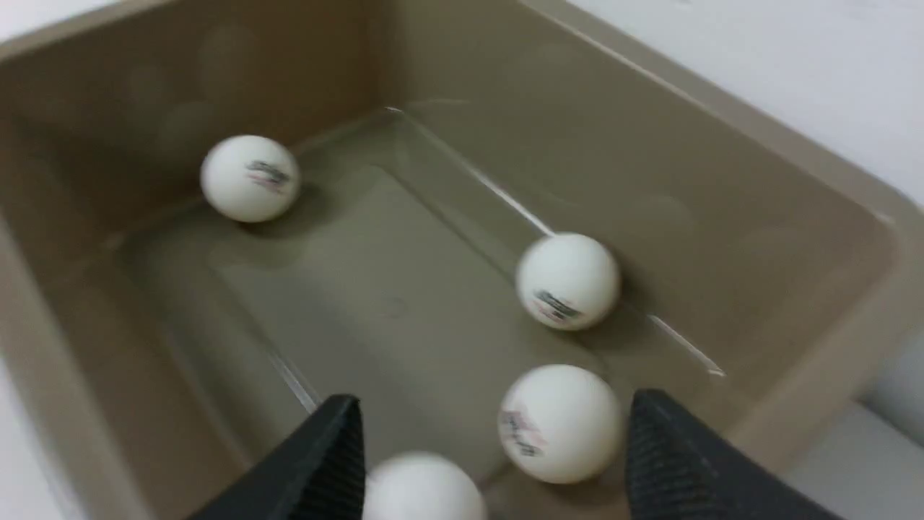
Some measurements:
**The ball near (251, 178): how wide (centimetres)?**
about 4 centimetres

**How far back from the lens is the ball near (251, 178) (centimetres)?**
about 30 centimetres

